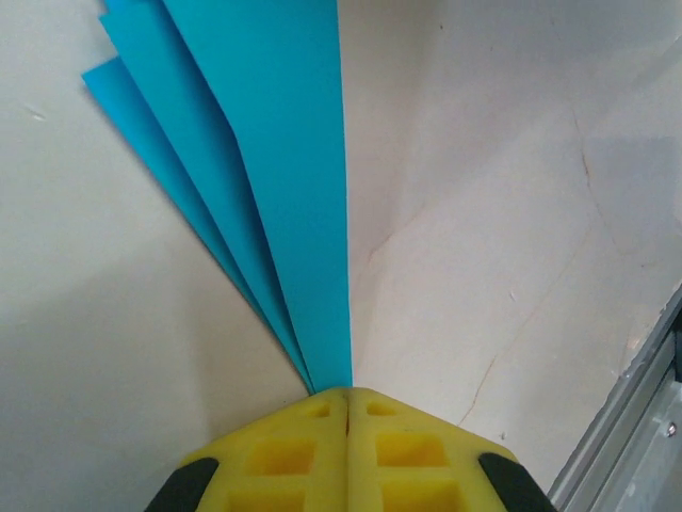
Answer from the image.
* **gripper approach offset of the paper at pixel column 266, row 53:** 0.3 inches
* **finger alignment to the paper at pixel column 266, row 53:** 0.6 inches left, then 2.8 inches up
